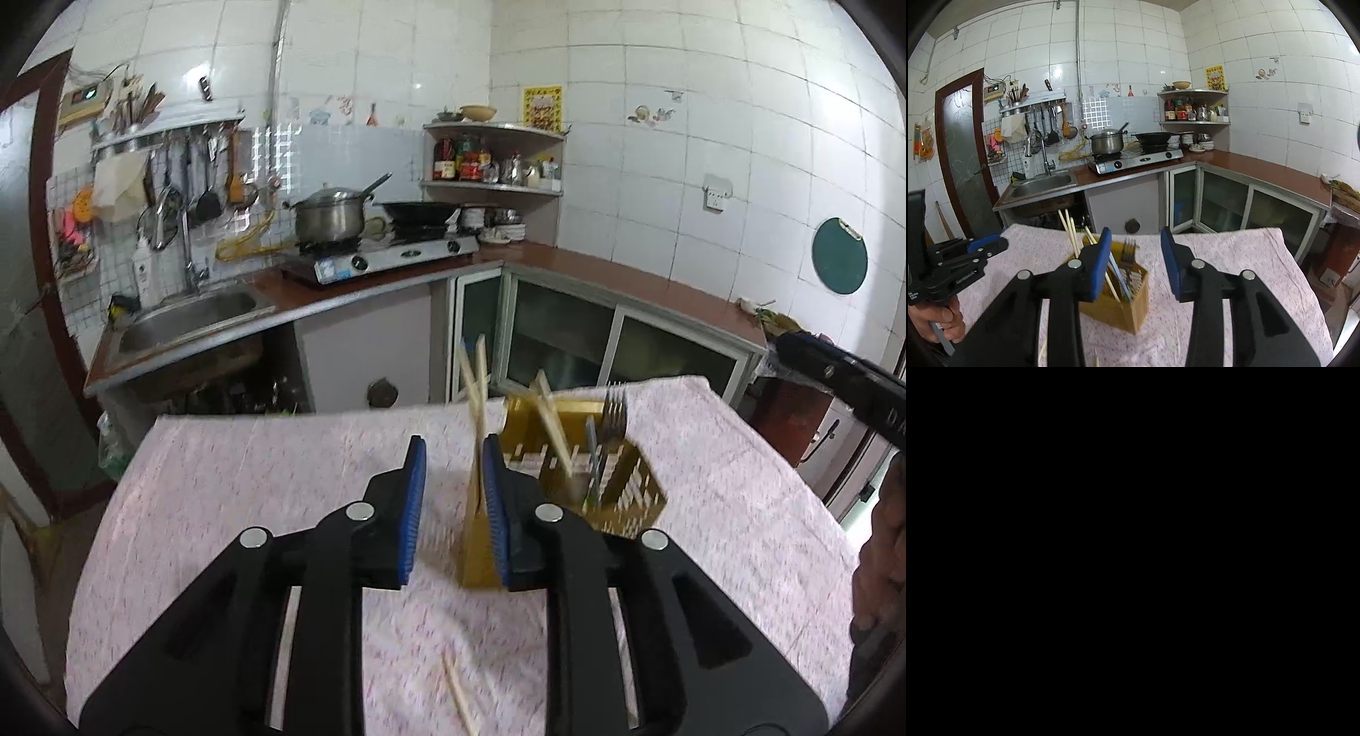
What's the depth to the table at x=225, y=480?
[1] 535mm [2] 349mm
2
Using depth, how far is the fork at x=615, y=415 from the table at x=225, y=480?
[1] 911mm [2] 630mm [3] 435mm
3
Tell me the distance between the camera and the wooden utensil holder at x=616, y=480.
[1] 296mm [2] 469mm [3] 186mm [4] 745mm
1
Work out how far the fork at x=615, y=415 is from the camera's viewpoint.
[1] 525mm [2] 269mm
2
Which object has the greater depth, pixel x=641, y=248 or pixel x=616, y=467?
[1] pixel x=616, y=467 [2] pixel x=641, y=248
2
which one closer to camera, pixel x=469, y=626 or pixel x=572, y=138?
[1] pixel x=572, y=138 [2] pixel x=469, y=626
2
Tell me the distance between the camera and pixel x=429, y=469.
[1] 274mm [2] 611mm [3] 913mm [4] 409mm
4
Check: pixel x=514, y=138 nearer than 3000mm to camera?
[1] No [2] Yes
2
